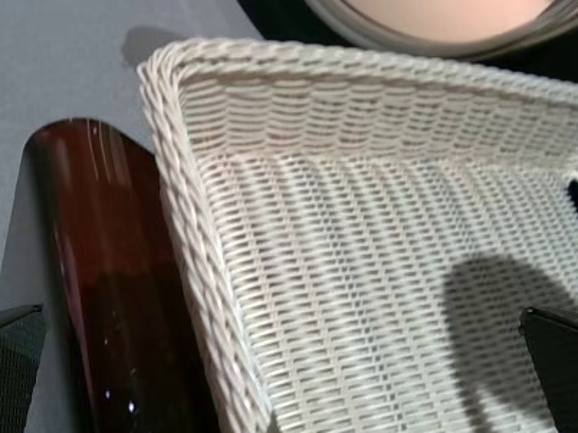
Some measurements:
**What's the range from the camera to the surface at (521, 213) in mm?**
Approximately 425 mm.

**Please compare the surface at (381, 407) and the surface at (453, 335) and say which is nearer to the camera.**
the surface at (381, 407)

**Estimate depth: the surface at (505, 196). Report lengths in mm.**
Estimated at 427 mm.

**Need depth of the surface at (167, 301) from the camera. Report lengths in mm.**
Approximately 260 mm.

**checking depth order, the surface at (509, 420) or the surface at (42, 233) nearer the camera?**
It's the surface at (42, 233).

